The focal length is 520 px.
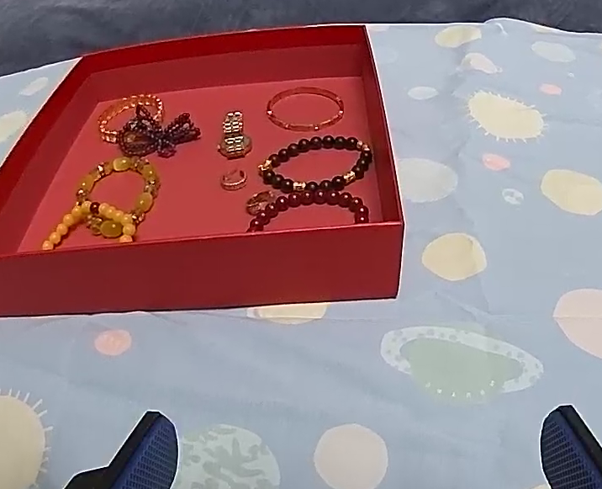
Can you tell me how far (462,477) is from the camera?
185 millimetres

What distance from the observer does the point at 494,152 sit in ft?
1.090

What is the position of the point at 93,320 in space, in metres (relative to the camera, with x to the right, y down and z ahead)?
(-0.110, 0.038, 0.258)

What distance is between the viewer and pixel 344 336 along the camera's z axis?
0.782 feet

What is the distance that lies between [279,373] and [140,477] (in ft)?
0.448

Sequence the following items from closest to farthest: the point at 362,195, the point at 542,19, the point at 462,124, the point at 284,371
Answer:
the point at 284,371 < the point at 362,195 < the point at 462,124 < the point at 542,19

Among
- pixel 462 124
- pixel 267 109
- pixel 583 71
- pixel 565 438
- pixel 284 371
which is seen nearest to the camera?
pixel 565 438

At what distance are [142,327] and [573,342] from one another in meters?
0.212

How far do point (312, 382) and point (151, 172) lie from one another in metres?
0.190

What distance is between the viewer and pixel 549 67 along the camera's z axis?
42.6cm

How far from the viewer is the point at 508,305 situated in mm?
242

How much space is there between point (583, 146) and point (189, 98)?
0.310 metres

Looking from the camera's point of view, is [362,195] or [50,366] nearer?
[50,366]

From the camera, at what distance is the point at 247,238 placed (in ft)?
0.728

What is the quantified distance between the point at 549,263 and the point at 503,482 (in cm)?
12.8

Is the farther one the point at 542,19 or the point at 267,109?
the point at 542,19

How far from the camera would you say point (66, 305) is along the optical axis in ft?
0.839

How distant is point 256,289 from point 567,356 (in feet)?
0.496

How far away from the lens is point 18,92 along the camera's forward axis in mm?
496

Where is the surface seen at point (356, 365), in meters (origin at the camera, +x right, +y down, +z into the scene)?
(0.024, 0.054, 0.227)

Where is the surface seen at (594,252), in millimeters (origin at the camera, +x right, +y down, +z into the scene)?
(164, 3, 261)

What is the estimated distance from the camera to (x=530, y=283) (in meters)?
0.251

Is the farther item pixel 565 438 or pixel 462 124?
pixel 462 124
